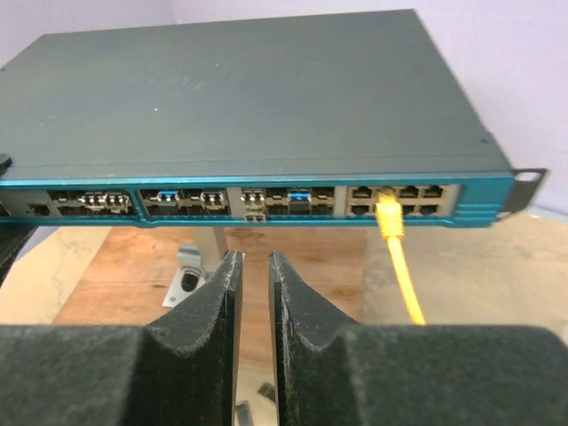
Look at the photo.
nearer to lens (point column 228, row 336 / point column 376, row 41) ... Point column 228, row 336
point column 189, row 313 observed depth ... 8.9 centimeters
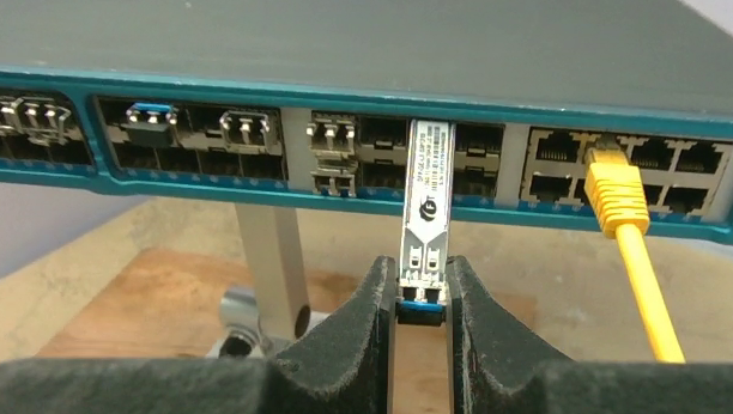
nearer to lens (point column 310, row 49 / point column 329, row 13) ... Point column 310, row 49
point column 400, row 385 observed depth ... 40.5 centimeters
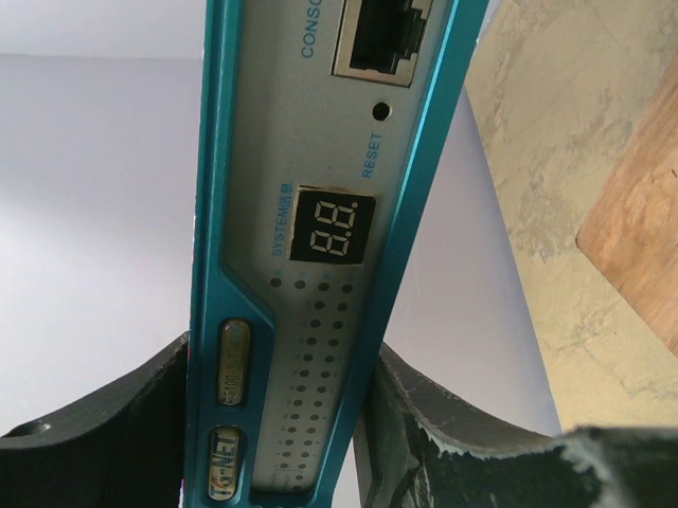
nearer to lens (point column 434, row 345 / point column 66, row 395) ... Point column 66, row 395
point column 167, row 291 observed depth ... 50.3 centimeters
